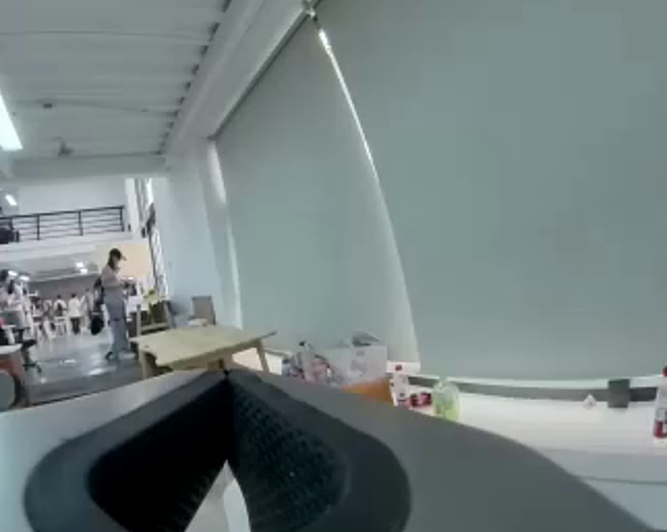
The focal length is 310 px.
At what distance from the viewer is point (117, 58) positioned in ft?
5.20

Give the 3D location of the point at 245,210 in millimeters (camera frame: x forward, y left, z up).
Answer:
(2555, 730, 471)

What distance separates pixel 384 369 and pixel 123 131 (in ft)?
10.55

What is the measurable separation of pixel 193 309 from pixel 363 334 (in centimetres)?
237.4

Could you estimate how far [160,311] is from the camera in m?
3.72

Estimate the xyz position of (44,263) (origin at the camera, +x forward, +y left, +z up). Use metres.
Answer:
(3.392, 4.243, -0.126)

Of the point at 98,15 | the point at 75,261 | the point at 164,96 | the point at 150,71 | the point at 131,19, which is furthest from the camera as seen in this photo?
the point at 75,261

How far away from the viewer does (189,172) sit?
9.568 ft

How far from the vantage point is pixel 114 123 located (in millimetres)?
2353

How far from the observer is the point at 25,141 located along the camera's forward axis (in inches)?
76.58

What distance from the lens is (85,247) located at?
381.9 centimetres

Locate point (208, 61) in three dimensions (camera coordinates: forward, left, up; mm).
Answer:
(1951, 877, 1585)

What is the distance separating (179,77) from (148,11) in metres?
0.81

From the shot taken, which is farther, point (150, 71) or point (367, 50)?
point (150, 71)

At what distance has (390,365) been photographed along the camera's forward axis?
69.08 inches

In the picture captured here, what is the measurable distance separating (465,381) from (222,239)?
7.392ft

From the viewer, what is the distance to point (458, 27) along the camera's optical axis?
1044 mm

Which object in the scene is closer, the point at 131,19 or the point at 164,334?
the point at 131,19

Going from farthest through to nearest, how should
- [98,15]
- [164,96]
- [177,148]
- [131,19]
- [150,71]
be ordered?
1. [177,148]
2. [164,96]
3. [150,71]
4. [131,19]
5. [98,15]

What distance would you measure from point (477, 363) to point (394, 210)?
2.458 ft

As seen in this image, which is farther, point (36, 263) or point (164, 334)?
point (36, 263)

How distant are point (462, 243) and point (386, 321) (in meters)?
0.62

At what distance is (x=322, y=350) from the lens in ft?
6.57
